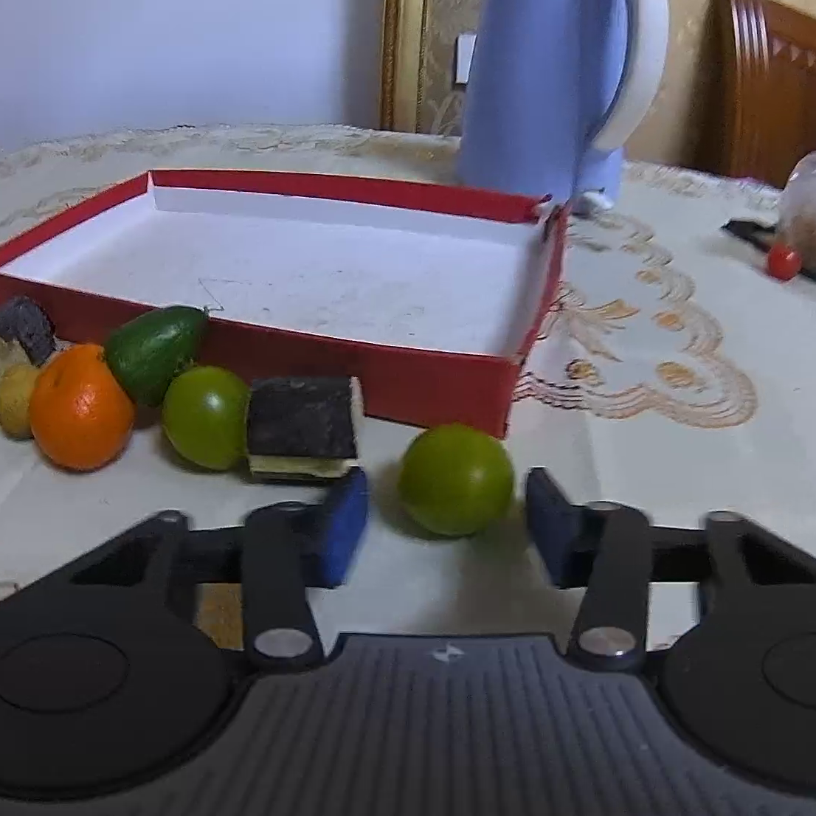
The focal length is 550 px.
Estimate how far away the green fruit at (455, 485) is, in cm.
15.5
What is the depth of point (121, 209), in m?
0.355
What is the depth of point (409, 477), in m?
0.150
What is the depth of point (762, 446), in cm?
19.6
